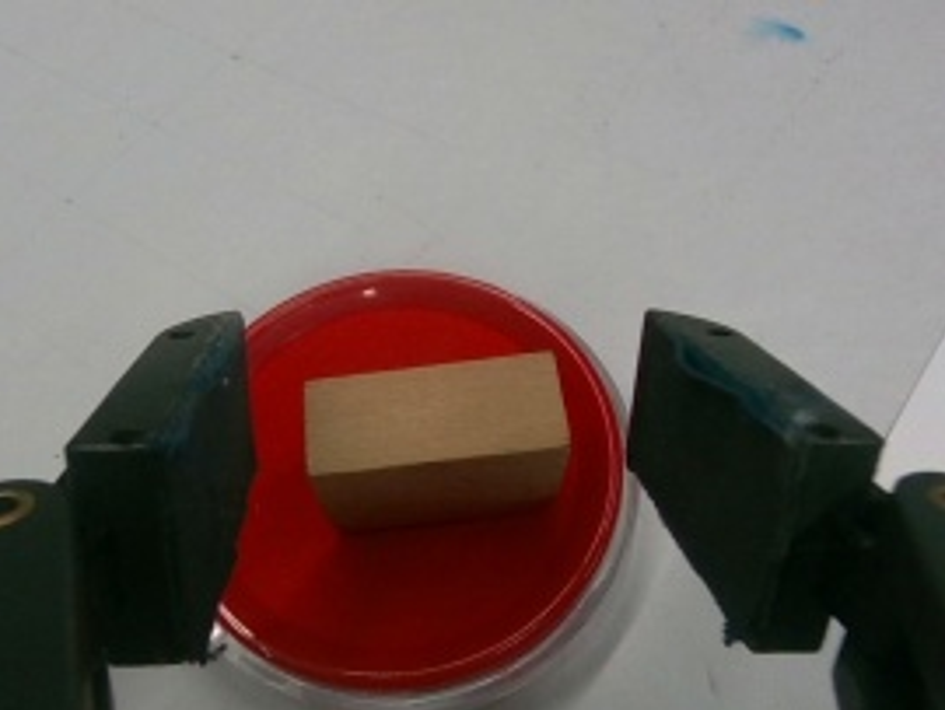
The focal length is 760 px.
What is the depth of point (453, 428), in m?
0.103
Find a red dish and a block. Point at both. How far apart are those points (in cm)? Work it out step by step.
Red dish: pixel (432, 578), depth ≈ 11.7 cm
Block: pixel (439, 435), depth ≈ 10.2 cm
Offset in the image plane ≈ 2.2 cm
Depth offset = 11.7 − 10.2 = 1.5 cm
Total distance = √(offset in the image plane² + depth offset²) = √(2.2² + 1.5²) = 2.7 cm
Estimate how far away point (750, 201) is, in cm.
16.2
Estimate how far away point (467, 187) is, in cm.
17.2
